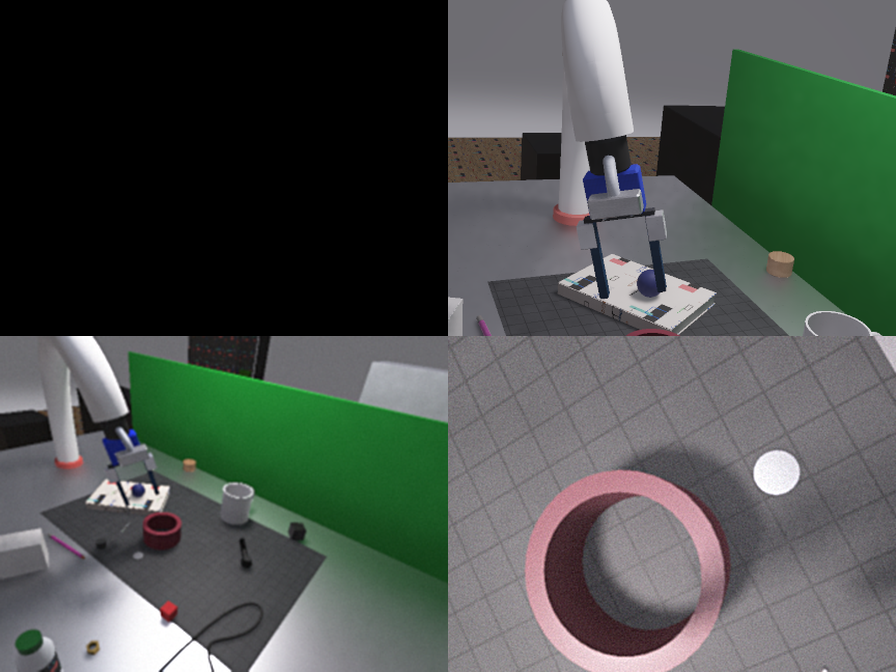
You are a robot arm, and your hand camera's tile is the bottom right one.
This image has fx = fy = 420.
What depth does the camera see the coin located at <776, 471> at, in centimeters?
22.5
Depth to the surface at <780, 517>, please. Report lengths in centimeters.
22.6
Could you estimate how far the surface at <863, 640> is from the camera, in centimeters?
21.7
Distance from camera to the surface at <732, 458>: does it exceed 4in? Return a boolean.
true
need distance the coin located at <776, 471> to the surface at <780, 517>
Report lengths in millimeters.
24
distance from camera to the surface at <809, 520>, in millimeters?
224
